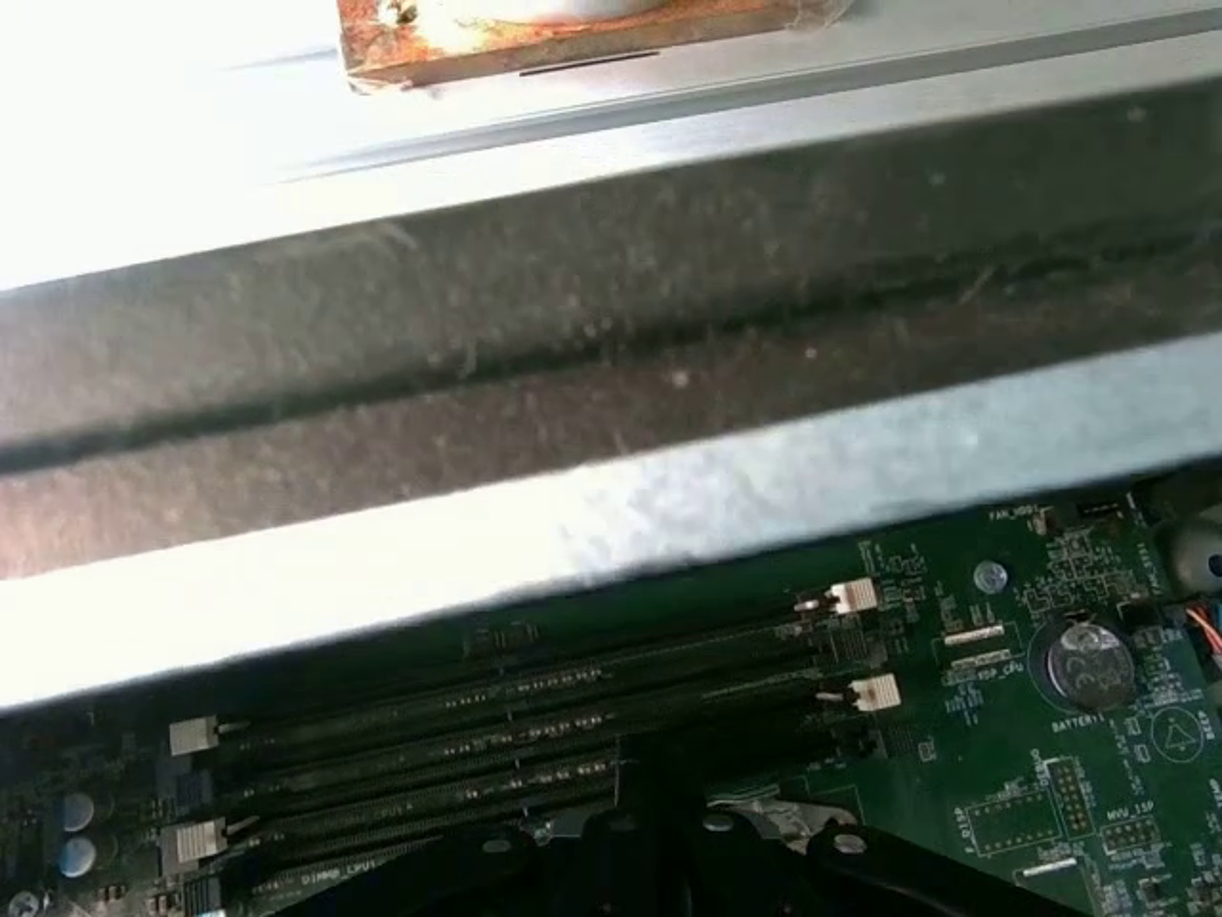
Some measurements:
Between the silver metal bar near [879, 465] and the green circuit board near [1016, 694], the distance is 17.4 centimetres.
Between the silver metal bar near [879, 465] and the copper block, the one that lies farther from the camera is the copper block.
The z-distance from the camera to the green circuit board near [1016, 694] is 17.7 centimetres.
